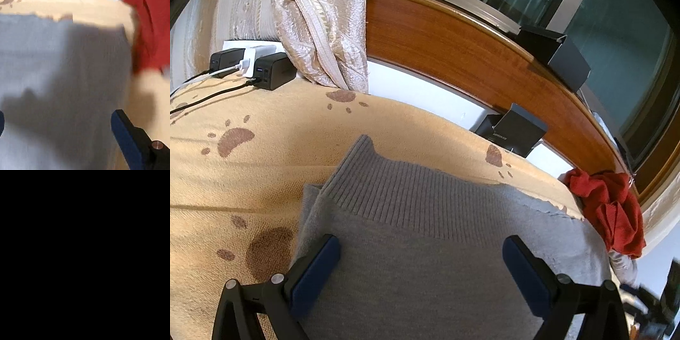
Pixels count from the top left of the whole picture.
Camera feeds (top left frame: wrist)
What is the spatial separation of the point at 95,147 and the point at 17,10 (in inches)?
11.21

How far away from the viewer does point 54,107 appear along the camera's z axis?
0.15m

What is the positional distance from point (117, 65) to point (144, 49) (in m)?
0.04

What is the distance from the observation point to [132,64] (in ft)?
0.66

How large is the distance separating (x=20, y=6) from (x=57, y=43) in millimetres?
169

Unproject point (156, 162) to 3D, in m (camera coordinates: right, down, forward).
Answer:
(0.034, 0.036, 0.065)

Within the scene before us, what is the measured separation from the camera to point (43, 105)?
6.09 inches

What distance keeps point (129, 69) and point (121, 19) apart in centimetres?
12.0

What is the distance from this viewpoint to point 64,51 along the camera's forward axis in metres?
0.20

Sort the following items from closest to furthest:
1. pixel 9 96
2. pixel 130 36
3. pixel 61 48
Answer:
pixel 9 96 → pixel 61 48 → pixel 130 36

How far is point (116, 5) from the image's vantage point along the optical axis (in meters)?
0.28

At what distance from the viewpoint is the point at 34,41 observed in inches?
8.22

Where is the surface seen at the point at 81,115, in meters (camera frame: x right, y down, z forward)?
(-0.002, 0.028, 0.150)

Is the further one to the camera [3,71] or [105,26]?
[105,26]

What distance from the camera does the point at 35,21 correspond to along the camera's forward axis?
0.24 meters

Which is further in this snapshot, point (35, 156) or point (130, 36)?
point (130, 36)

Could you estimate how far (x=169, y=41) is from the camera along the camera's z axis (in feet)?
0.51

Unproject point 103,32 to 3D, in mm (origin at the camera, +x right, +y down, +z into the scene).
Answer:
(27, -73, 223)

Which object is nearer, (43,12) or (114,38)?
(114,38)

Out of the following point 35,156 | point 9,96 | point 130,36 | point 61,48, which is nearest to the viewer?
point 35,156

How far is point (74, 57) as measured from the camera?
19.1cm

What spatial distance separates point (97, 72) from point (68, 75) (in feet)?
0.10

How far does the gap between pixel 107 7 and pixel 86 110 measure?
213 millimetres
